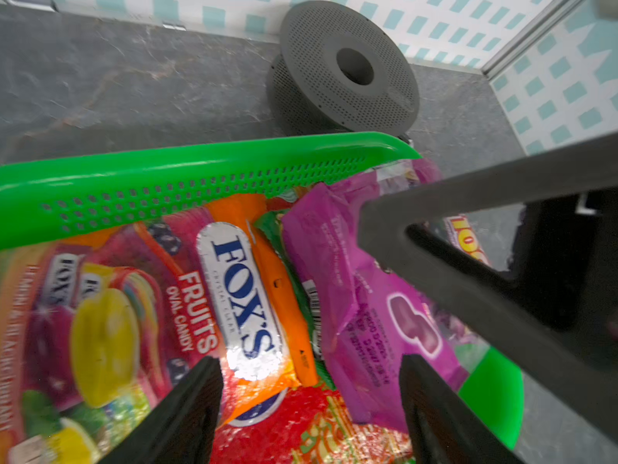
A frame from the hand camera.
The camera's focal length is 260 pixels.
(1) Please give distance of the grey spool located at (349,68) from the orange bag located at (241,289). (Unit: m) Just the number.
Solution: 0.302
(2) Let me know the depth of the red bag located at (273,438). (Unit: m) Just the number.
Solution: 0.171
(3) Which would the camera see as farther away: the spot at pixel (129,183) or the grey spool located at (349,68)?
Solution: grey spool located at (349,68)
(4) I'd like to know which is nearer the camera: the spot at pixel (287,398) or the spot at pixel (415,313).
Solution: spot at pixel (415,313)
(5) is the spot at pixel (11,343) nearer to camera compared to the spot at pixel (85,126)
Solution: yes
